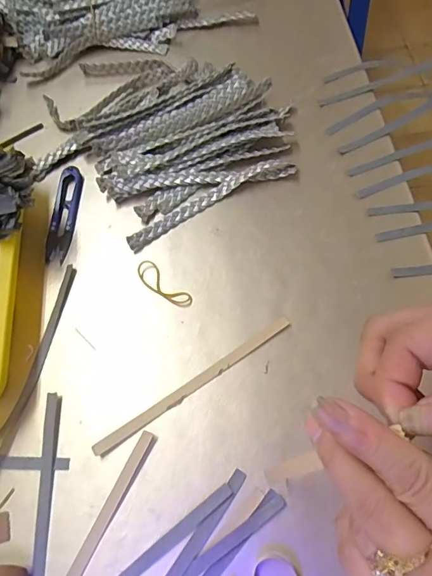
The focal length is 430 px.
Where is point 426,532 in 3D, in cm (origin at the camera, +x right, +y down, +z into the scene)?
(7.2, 8.3, 14.6)

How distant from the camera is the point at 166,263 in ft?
1.222

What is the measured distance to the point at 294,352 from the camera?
1.097ft

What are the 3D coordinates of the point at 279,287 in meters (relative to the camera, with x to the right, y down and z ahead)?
(0.053, 0.000, 0.357)

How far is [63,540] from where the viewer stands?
0.958ft

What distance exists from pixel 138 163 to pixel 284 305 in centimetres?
19.0

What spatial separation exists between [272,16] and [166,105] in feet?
0.610

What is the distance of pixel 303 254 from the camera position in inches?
14.55

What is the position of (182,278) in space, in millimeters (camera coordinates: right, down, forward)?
(-29, -8, 366)

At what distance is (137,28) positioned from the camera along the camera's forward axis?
47.6cm

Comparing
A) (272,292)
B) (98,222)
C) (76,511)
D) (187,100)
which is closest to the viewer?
(76,511)

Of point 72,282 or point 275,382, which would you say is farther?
point 72,282

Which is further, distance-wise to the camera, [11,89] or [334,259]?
[11,89]

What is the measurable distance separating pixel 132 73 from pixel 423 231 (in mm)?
347

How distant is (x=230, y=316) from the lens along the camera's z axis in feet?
1.158

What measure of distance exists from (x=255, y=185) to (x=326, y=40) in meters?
0.217

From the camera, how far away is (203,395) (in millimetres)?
326

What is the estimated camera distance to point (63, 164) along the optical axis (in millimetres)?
428

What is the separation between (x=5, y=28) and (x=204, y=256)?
361 millimetres

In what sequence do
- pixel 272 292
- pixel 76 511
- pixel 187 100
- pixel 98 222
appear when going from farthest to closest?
1. pixel 187 100
2. pixel 98 222
3. pixel 272 292
4. pixel 76 511

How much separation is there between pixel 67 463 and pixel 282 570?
0.165 meters

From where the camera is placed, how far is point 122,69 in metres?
0.472

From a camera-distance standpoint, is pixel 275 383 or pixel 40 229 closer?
pixel 275 383
